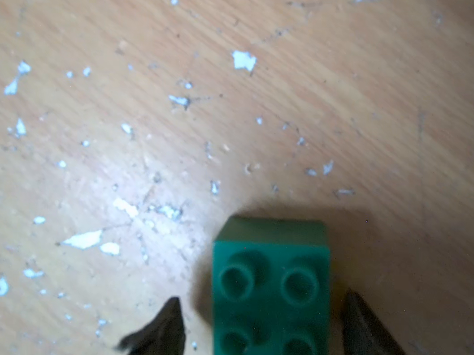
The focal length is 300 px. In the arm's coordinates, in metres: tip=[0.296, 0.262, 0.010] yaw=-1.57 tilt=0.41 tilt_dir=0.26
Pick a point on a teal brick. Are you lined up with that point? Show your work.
Teal brick: pixel (271, 317)
Spot straight below the gripper: (257, 312)
Error right in the image ≈ 0.005 m
Error up in the image ≈ 0.007 m
Image right, in the arm's axes = (cos(yaw), sin(yaw)) = (cos(-1.57), sin(-1.57)) = (0.001, -1.000)
Image up, in the arm's axes = (-sin(yaw), cos(yaw)) = (1.000, 0.001)
Move = error right × image right + error up × image up = 0.005 × (0.001, -1.000) + 0.007 × (1.000, 0.001) = (0.007, -0.005) m
Target = tip + move = (0.296, 0.262) + (0.007, -0.005) = (0.303, 0.257) m
Length of the move = √(0.007² + (-0.005)²) = 0.009 m
Lined up (within 0.02 m)? 0.009 < 0.02, so yes
